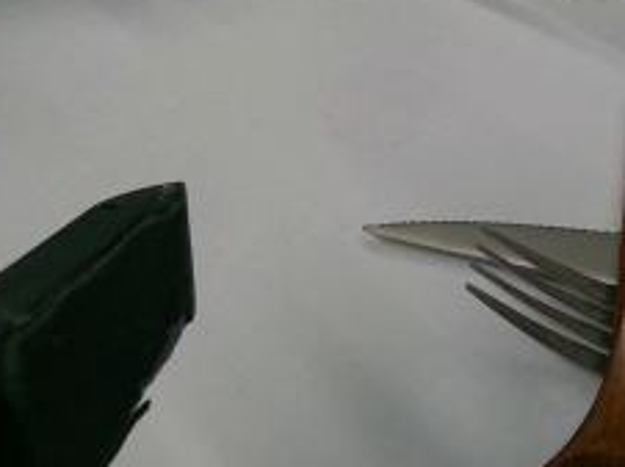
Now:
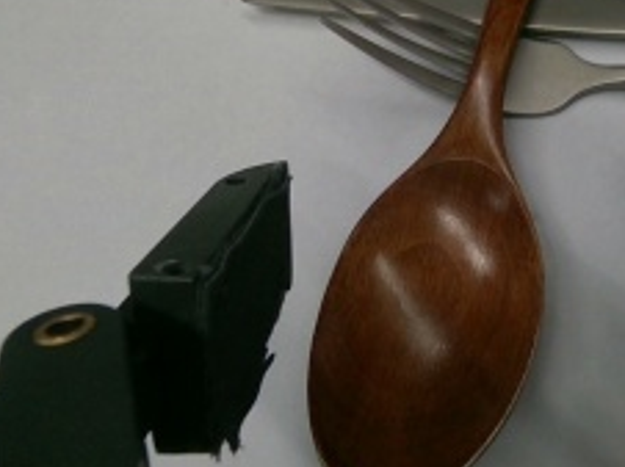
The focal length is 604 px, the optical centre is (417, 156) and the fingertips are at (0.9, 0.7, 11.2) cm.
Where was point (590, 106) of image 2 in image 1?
out of view
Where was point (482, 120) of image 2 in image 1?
out of view
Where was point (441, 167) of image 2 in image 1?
[588, 460]
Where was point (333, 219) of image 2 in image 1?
out of view
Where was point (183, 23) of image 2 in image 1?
[301, 244]
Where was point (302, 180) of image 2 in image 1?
[429, 444]
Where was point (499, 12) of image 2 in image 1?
out of view
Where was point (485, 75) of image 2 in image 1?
out of view
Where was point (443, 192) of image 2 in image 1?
out of view
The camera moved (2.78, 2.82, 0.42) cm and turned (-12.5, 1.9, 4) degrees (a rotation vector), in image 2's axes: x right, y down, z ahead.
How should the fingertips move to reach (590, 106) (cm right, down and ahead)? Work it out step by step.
In image 1: out of view, so can't triangulate
Depth ≈ 13.7 cm
Right of the camera = (x - centre x) * depth / focal length = (590 - 417) * 13.7 / 604 = 3.9 cm
Down from the camera = (y - centre y) * depth / focal length = (106 - 156) * 13.7 / 604 = -1.1 cm
Offset = (right, down, depth) - fingertips = (3.9, -1.1, 13.7) - (0.9, 0.7, 11.2) = (3.0, -1.8, 2.5) cm
Between the fingers? no
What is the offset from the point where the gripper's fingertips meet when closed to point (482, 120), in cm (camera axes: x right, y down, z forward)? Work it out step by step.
In image 1: out of view, so can't triangulate
Depth ≈ 11.4 cm
Right of the camera = (x - centre x) * depth / focal length = (482 - 417) * 11.4 / 604 = 1.2 cm
Down from the camera = (y - centre y) * depth / focal length = (120 - 156) * 11.4 / 604 = -0.7 cm
Offset = (right, down, depth) - fingertips = (1.2, -0.7, 11.4) - (0.9, 0.7, 11.2) = (0.3, -1.4, 0.2) cm
Between the fingers? maybe
